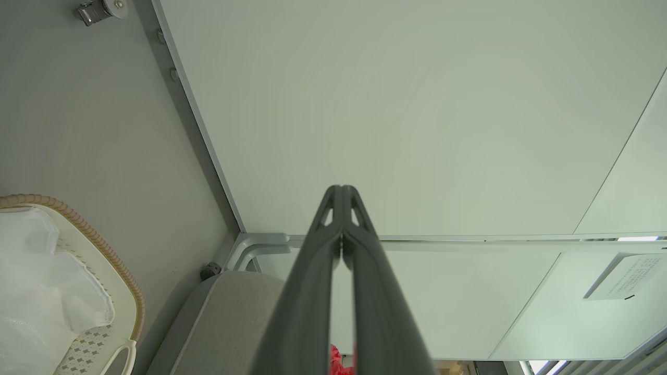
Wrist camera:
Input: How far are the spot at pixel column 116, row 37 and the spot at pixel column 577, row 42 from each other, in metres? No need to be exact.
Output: approx 0.96 m
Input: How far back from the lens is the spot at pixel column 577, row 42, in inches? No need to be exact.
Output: Roughly 20 in.
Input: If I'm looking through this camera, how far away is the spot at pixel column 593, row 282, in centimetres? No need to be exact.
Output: It's roughly 94 cm from the lens.
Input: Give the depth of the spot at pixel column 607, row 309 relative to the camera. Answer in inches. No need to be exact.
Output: It's 41 in away.
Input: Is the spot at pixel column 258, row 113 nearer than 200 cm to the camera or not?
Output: Yep.
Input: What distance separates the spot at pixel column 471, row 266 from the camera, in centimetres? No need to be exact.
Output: The camera is 94 cm from the spot at pixel column 471, row 266.
